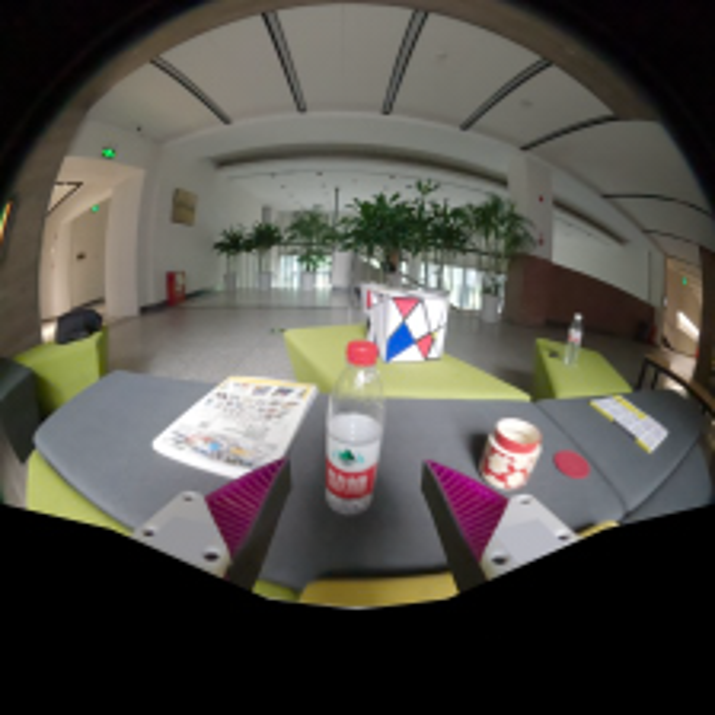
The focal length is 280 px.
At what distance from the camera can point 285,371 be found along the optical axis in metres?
1.81

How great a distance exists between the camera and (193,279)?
15.973ft

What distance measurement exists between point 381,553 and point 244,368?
1.76 metres

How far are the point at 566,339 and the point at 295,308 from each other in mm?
4224

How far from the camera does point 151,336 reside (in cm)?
241.0

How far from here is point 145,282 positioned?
343.7cm

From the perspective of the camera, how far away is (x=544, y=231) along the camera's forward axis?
3.49m

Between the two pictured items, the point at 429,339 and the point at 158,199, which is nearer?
the point at 429,339

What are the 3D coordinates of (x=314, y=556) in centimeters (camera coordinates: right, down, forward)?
(-5.0, 23.1, 25.7)

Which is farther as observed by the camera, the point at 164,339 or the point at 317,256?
the point at 317,256

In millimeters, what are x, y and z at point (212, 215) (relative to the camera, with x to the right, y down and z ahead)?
(-3267, -3161, 5033)

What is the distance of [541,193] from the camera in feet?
10.64

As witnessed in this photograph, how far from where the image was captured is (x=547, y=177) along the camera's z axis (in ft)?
10.21

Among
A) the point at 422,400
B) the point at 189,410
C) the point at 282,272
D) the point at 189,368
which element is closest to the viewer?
the point at 189,410

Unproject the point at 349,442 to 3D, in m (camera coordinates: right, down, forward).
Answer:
(-0.009, 0.092, 0.291)

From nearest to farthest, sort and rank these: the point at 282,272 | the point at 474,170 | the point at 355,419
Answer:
the point at 355,419
the point at 474,170
the point at 282,272

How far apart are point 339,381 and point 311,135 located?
16.914ft

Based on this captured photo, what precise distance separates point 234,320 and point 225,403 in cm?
294.9

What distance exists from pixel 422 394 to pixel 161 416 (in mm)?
631

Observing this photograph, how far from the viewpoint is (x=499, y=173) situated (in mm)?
4383

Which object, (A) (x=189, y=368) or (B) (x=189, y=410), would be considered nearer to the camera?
(B) (x=189, y=410)

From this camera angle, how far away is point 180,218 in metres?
3.92

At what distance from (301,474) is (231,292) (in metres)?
6.12
